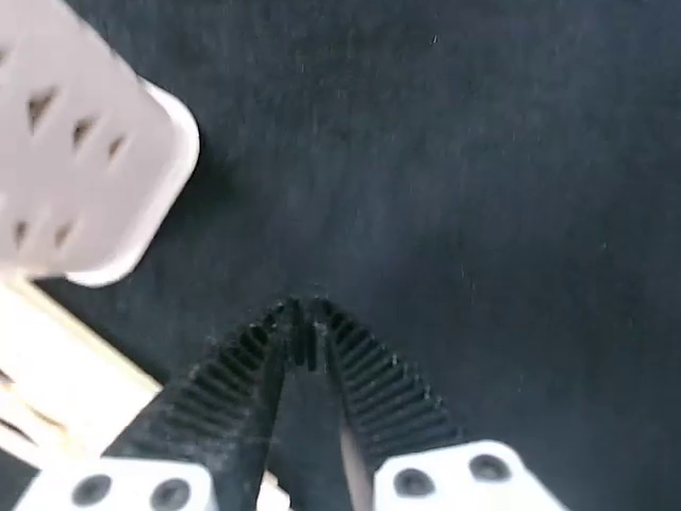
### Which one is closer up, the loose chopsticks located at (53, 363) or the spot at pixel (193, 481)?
The spot at pixel (193, 481).

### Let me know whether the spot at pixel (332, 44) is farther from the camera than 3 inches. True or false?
True.

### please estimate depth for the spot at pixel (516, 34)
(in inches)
Around 6.7 inches.

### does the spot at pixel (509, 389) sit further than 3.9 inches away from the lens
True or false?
True.

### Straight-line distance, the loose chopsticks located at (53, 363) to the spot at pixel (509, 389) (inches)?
Around 6.5 inches.

